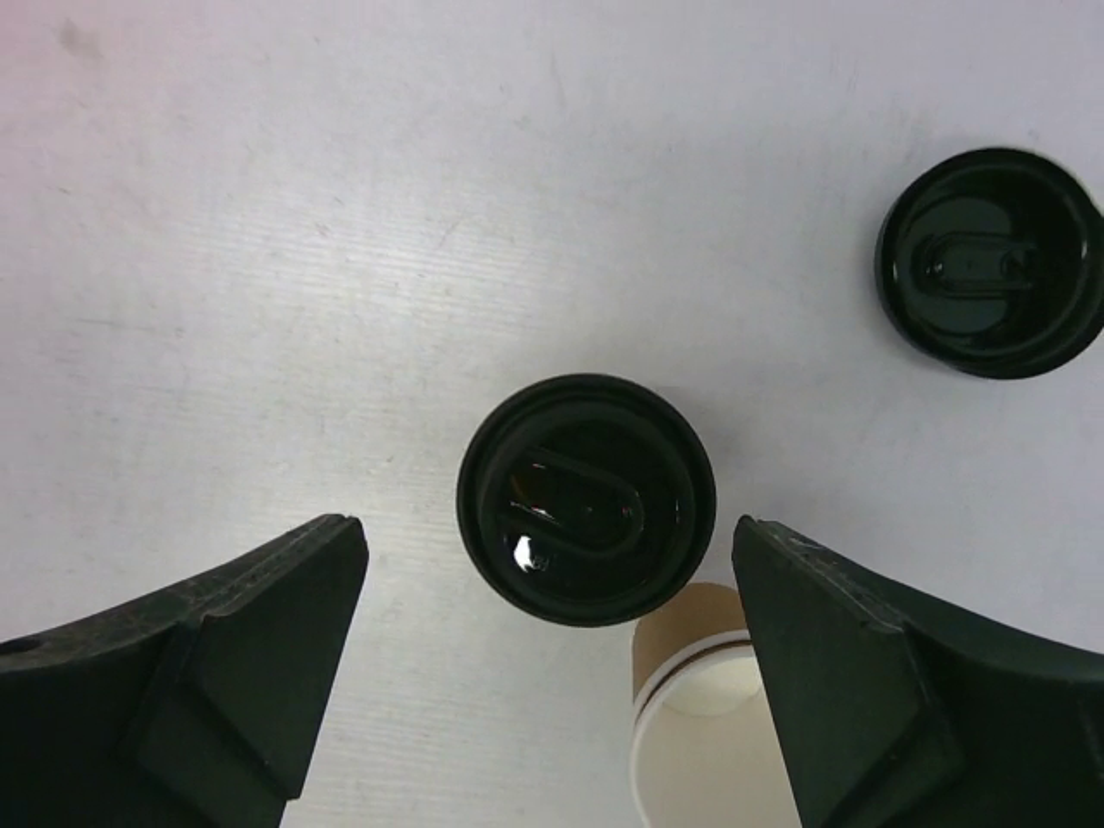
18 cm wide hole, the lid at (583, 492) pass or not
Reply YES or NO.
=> YES
